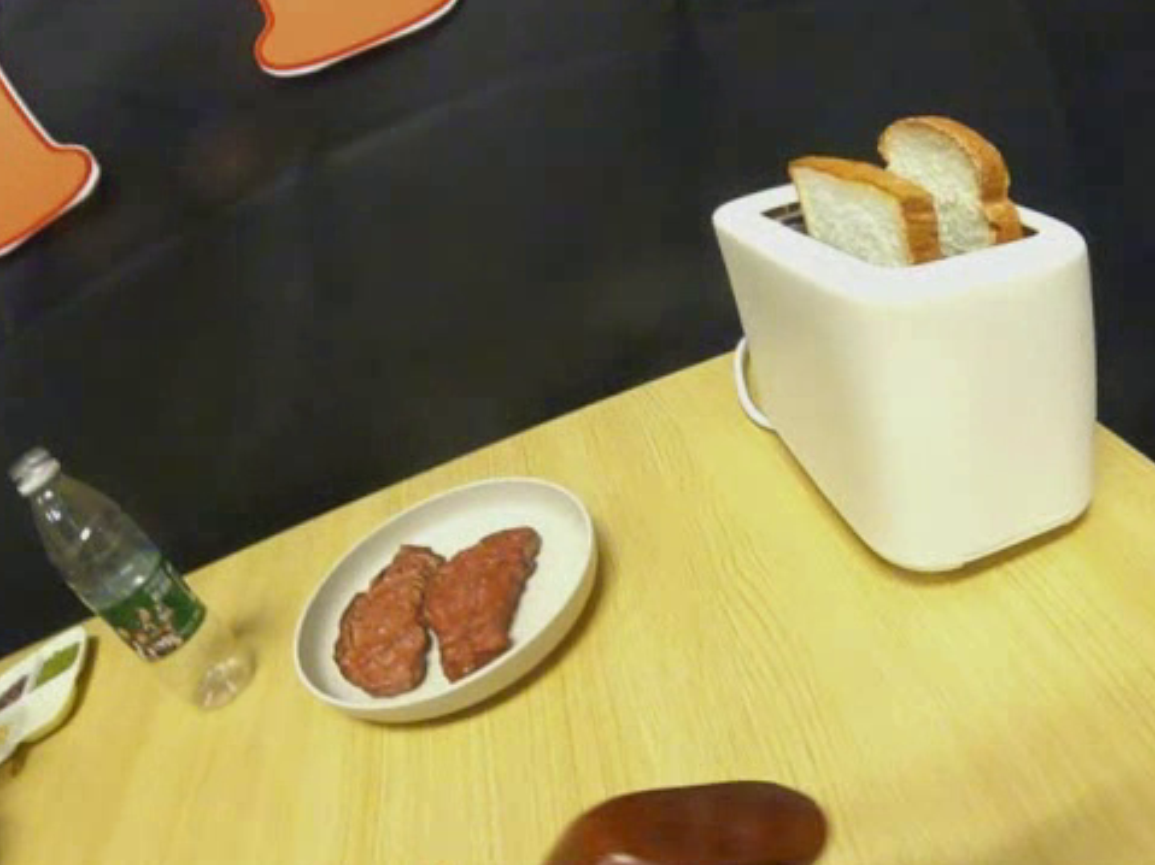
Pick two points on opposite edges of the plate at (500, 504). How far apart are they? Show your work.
True size ~ 20.2 cm
Edges: (299, 677), (595, 529)
Apparent size = sqrt((595 - 299)**2 + (677 - 529)**2) = 331 px
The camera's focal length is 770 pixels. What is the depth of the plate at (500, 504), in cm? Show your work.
Distance = focal length * true size / apparent size = 770 * 20.2 / 331 = 47.0 cm
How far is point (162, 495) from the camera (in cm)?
68.5
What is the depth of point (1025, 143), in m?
0.471
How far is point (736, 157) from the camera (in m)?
0.511
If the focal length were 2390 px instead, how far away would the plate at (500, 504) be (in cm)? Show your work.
Distance = focal length * true size / apparent size = 2390 * 20.2 / 331 = 145.9 cm
